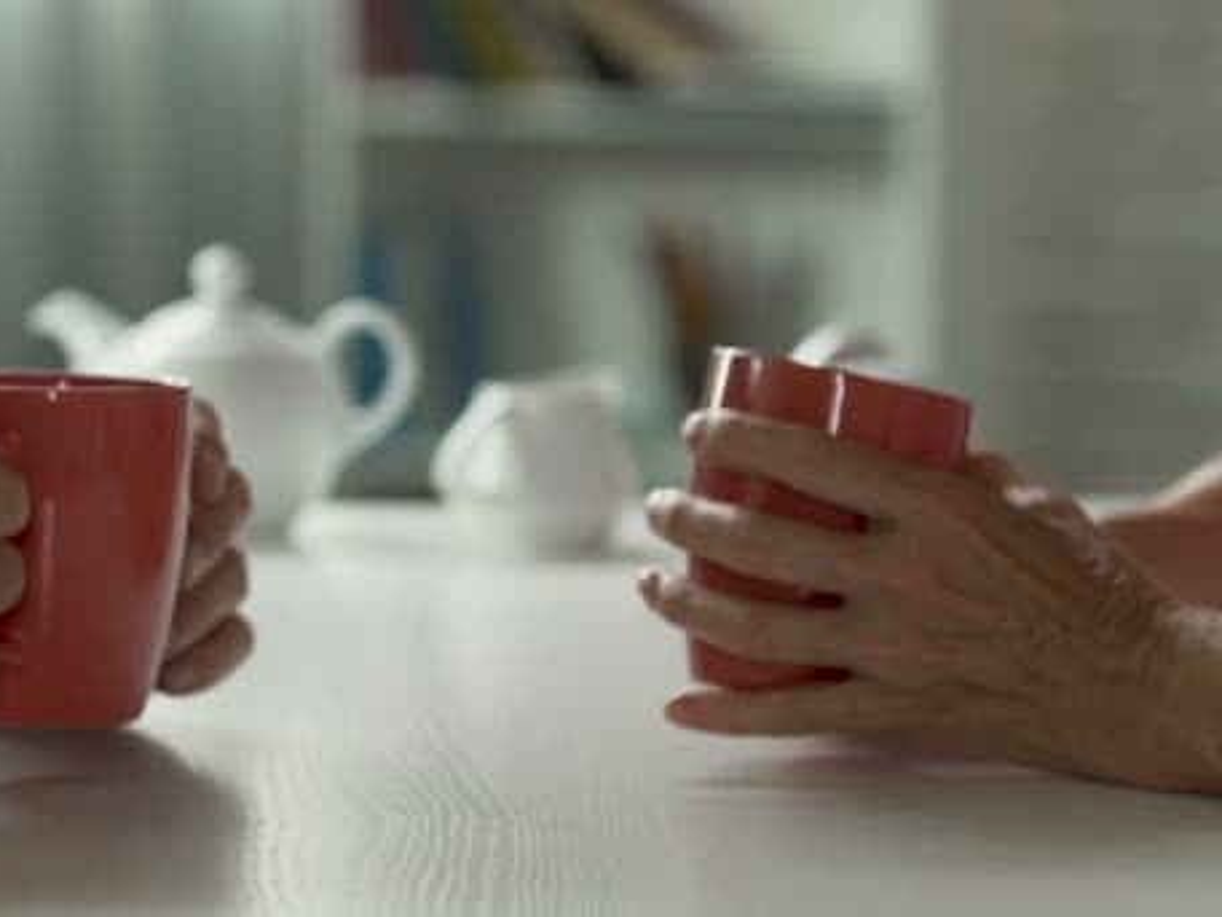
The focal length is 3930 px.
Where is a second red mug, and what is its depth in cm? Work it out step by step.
Position in the image: (840, 419)
Endpoints: (706, 682), (861, 376)
Size in the image = sqrt((861 - 706)**2 + (682 - 376)**2) = 343 px
Actual size ~ 11.7 cm
Distance from the camera = focal length * actual size / size in the image = 3930 * 11.7 / 343 = 134.1 cm
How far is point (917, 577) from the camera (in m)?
1.33
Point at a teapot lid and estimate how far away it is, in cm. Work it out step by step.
Position in the image: (218, 315)
Endpoints: (140, 325), (298, 328)
Size in the image = sqrt((298 - 140)**2 + (328 - 325)**2) = 158 px
Actual size ~ 7.9 cm
Distance from the camera = focal length * actual size / size in the image = 3930 * 7.9 / 158 = 196.5 cm
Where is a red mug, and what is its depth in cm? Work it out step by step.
Position in the image: (84, 542)
Endpoints: (79, 727), (89, 376)
Size in the image = sqrt((89 - 79)**2 + (727 - 376)**2) = 351 px
Actual size ~ 11.7 cm
Distance from the camera = focal length * actual size / size in the image = 3930 * 11.7 / 351 = 131.0 cm
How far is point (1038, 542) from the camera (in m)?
1.34
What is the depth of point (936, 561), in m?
1.33
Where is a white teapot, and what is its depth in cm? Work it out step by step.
Position in the image: (253, 374)
Endpoints: (46, 298), (392, 427)
Size in the image = sqrt((392 - 46)**2 + (427 - 298)**2) = 369 px
Actual size ~ 18.4 cm
Distance from the camera = focal length * actual size / size in the image = 3930 * 18.4 / 369 = 196.0 cm
